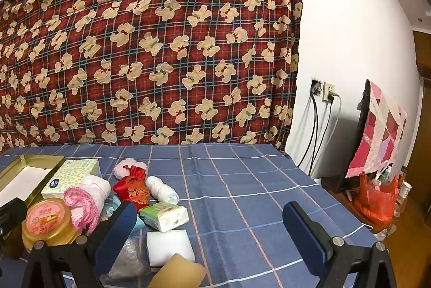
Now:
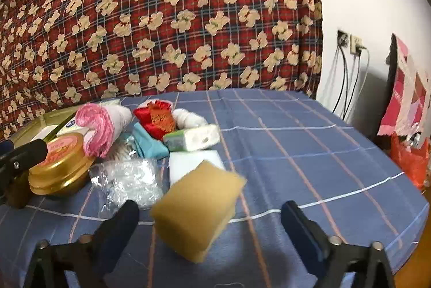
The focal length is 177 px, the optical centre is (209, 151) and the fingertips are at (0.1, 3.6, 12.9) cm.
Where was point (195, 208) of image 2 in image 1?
out of view
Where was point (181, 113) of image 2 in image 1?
[155, 183]
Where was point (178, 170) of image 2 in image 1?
[155, 253]
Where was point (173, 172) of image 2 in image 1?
[151, 253]
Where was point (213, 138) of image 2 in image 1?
[183, 219]
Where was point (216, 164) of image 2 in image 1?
[185, 254]
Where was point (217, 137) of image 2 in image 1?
[186, 217]
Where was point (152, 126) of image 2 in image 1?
[129, 200]
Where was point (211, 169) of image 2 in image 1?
[181, 262]
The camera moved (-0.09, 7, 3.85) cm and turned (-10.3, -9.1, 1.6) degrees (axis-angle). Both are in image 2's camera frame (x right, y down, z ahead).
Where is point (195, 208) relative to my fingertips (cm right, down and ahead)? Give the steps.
In image 1: out of view, so can't triangulate
Depth ≈ 10.3 cm
Right of the camera ≈ -0.8 cm
Down from the camera ≈ 3.5 cm
From the fingertips = (right, down, depth) - fingertips = (-0.8, 3.5, 10.3) - (0.1, 3.6, 12.9) = (-0.9, -0.1, -2.6) cm
Would closing now pinch that exact spot? yes
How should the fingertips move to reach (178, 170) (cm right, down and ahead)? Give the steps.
In image 1: (155, 253)
Lens distortion: too large to triangulate
Depth ≈ 17.6 cm
Right of the camera = (x - centre x) · depth / focal length = (178 - 209) · 17.6 / 177 = -3.1 cm
Down from the camera = (y - centre y) · depth / focal length = (170 - 151) · 17.6 / 177 = 1.9 cm
From the fingertips = (right, down, depth) - fingertips = (-3.1, 1.9, 17.6) - (0.1, 3.6, 12.9) = (-3.2, -1.7, 4.7) cm
Would closing now pinch that exact spot? no
